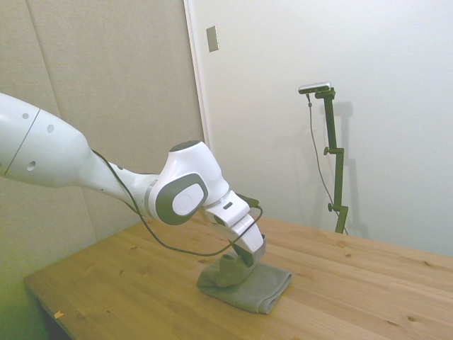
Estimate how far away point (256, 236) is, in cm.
57.1
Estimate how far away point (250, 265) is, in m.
0.689
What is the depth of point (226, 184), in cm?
60.3
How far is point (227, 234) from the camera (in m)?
0.640
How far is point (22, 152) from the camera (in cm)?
36.1
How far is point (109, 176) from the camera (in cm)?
54.5
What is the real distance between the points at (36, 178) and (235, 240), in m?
0.392
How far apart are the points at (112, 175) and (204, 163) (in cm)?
18.3
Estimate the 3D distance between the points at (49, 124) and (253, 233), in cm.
39.8
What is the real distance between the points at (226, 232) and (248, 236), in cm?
9.1
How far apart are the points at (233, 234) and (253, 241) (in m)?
0.054
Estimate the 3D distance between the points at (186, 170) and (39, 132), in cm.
24.3
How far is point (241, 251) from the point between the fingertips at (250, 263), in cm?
6.6
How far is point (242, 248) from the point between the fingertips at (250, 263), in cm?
6.8
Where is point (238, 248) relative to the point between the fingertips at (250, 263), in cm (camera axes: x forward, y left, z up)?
-3.8, 3.0, 4.8
